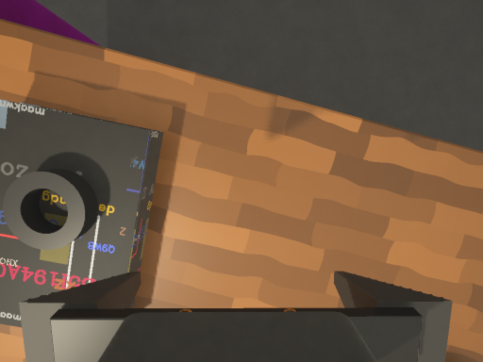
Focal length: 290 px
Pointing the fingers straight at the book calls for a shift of 0.093 m to the left and 0.037 m up.
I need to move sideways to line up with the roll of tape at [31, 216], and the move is 0.147 m to the left.
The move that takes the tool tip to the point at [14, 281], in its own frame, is 0.173 m to the left, 0.042 m down and 0.077 m forward.
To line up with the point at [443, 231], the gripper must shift right.
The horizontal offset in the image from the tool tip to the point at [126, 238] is 0.085 m to the left.
